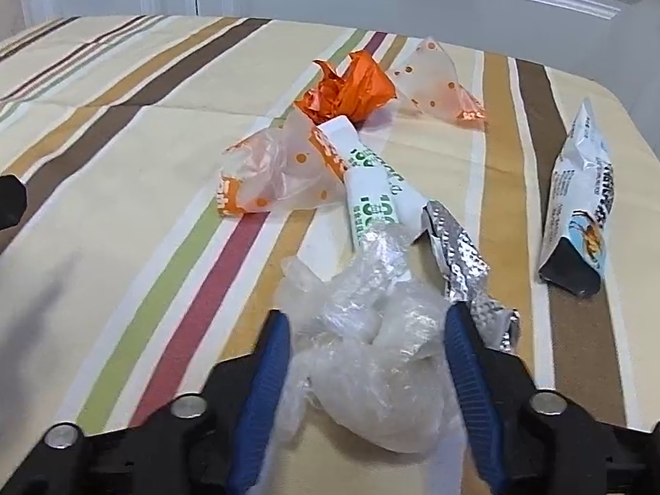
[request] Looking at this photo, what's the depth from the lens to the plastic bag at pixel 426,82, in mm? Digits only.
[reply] 271
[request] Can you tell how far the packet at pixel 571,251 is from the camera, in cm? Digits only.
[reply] 16.3
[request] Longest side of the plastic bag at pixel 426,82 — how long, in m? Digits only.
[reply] 0.054
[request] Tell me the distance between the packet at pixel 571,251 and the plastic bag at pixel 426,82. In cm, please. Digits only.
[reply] 15.2
